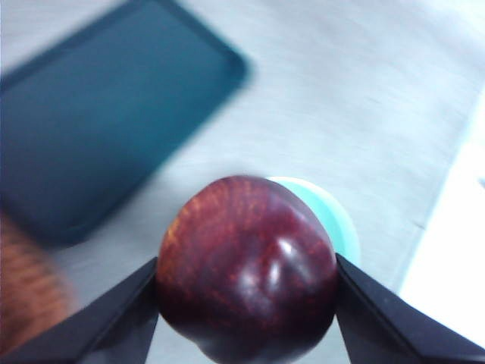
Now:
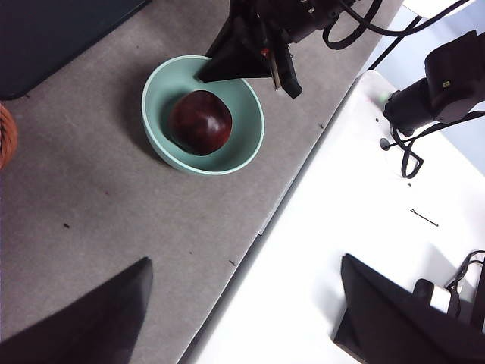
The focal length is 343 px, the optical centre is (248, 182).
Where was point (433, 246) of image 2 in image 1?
out of view
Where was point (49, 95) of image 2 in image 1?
[119, 232]
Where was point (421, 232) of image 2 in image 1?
out of view
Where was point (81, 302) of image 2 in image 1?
on the gripper
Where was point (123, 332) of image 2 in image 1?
on the gripper
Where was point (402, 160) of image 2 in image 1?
out of view
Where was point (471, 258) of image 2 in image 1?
out of view
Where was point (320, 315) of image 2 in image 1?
out of view
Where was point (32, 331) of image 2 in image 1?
on the gripper
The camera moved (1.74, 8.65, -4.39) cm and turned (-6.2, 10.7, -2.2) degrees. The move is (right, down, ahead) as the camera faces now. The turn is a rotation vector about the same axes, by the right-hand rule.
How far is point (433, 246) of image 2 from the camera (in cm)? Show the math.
Match in image 1: out of view, so can't triangulate
Depth by eye ≈ 49.4 cm
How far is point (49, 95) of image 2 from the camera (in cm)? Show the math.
Match in image 1: (119, 232)
Lens distortion: small
With the camera's turn undone = (119, 232) rotated by (6.2, -10.7, 2.2) degrees = (40, 191)
Disparity in y = 191 − 95 = 96 px
Pixels from centre = 191 − 182 = 9 px
Depth = (focal length × move down − pixels from centre × move ahead) / disparity = (343 × 8.65 − 9 × (-4.39)) / 96 = (2966.95 − (-39.51)) / 96 = 3006.46 / 96 = 31.3 cm
